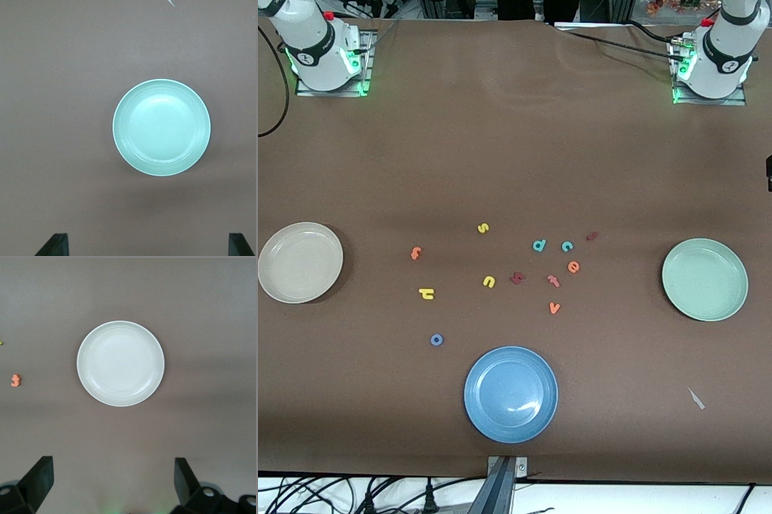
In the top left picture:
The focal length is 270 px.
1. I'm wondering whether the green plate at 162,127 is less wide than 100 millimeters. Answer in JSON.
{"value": false}
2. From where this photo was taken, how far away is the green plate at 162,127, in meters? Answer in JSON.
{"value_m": 0.567}
